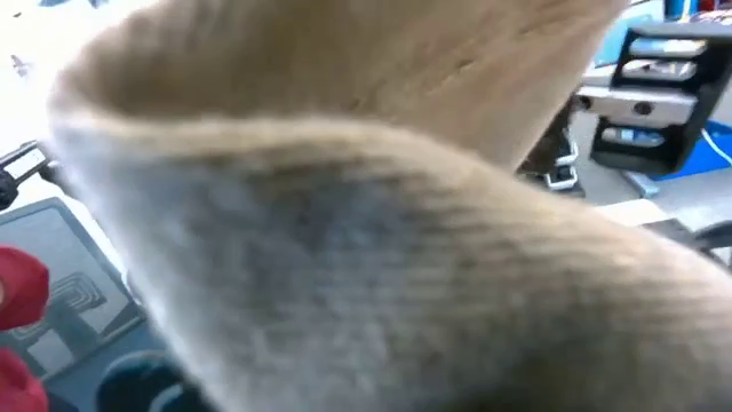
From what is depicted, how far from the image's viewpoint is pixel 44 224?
1397 mm

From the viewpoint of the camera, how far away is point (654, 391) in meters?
0.037

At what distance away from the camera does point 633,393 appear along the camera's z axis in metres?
0.037

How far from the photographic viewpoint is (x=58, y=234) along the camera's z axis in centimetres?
142.9
